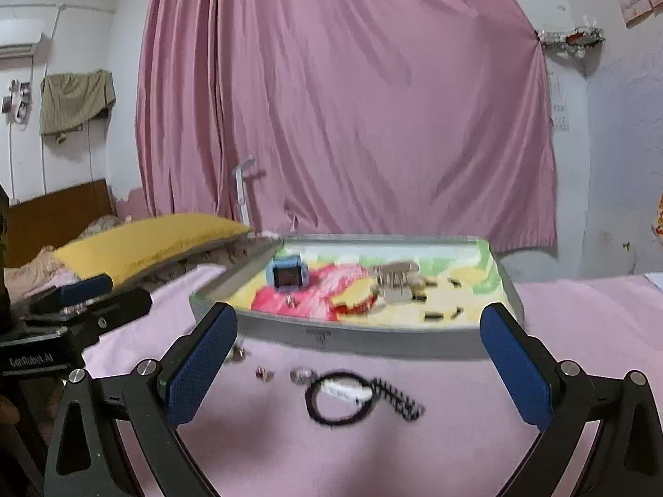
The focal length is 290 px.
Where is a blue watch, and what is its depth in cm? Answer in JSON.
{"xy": [286, 274], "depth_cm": 36.1}
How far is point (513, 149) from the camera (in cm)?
108.8
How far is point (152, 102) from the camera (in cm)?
150.5
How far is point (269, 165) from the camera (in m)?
1.45
